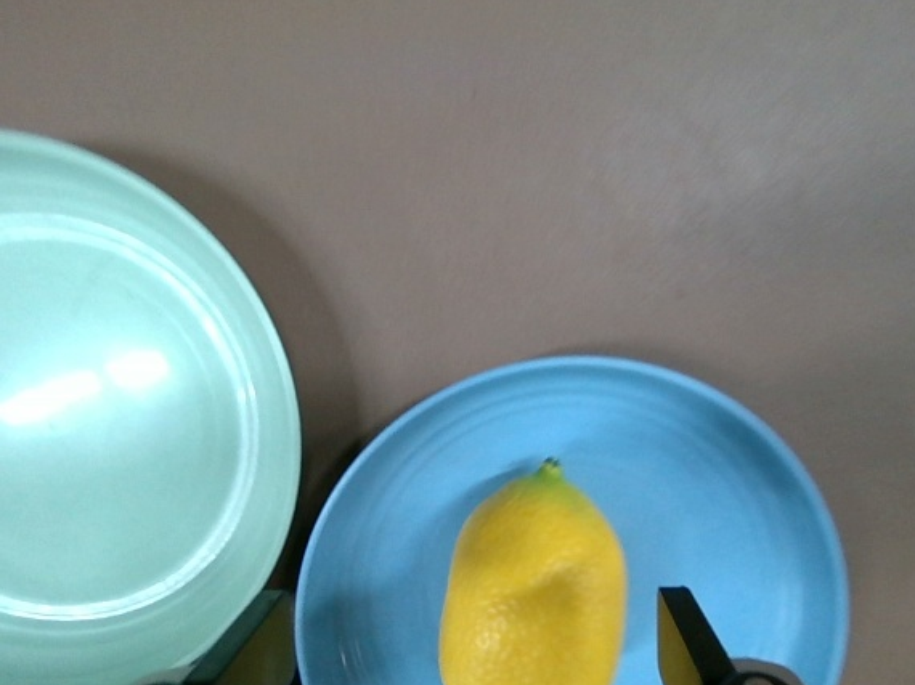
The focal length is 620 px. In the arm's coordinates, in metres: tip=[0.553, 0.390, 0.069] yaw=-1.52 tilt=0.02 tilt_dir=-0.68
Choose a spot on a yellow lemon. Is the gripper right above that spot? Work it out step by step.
Yellow lemon: at (533, 602)
Spot straight below the gripper: (480, 557)
Gap right in the picture ≈ 0.016 m
Gap up in the picture ≈ -0.010 m
Picture right, in the arm's axes = (cos(yaw), sin(yaw)) = (cos(-1.52), sin(-1.52)) = (0.051, -0.999)
Picture up, in the arm's axes = (-sin(yaw), cos(yaw)) = (0.999, 0.051)
Move = gap right × picture right + gap up × picture up = 0.016 × (0.051, -0.999) + (-0.010) × (0.999, 0.051) = (-0.009, -0.016) m
Target = tip + move = (0.553, 0.390) + (-0.009, -0.016) = (0.544, 0.374) m
Distance to move = √((-0.009)² + (-0.016)²) = 0.018 m
Lined up (within 0.02 m)? 0.018 < 0.02, so yes
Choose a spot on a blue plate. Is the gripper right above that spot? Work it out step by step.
Blue plate: at (755, 514)
Spot straight below the gripper: (480, 557)
Gap right in the picture ≈ 0.098 m
Gap up in the picture ≈ 0.001 m
Picture right, in the arm's axes = (cos(yaw), sin(yaw)) = (cos(-1.52), sin(-1.52)) = (0.051, -0.999)
Picture up, in the arm's axes = (-sin(yaw), cos(yaw)) = (0.999, 0.051)
Move = gap right × picture right + gap up × picture up = 0.098 × (0.051, -0.999) + 0.001 × (0.999, 0.051) = (0.006, -0.098) m
Target = tip + move = (0.553, 0.390) + (0.006, -0.098) = (0.559, 0.292) m
Distance to move = √(0.006² + (-0.098)²) = 0.098 m
Lined up (within 0.02 m)? 0.098 ≥ 0.02, so no
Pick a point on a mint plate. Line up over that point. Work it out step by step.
Mint plate: at (113, 417)
Spot straight below the gripper: (480, 557)
Gap right in the picture ≈ -0.129 m
Gap up in the picture ≈ 0.040 m
Picture right, in the arm's axes = (cos(yaw), sin(yaw)) = (cos(-1.52), sin(-1.52)) = (0.051, -0.999)
Picture up, in the arm's axes = (-sin(yaw), cos(yaw)) = (0.999, 0.051)
Move = gap right × picture right + gap up × picture up = -0.129 × (0.051, -0.999) + 0.040 × (0.999, 0.051) = (0.033, 0.131) m
Target = tip + move = (0.553, 0.390) + (0.033, 0.131) = (0.586, 0.521) m
Distance to move = √(0.033² + 0.131²) = 0.135 m
Lined up to begin with (within 0.02 m)? 0.135 ≥ 0.02, so no
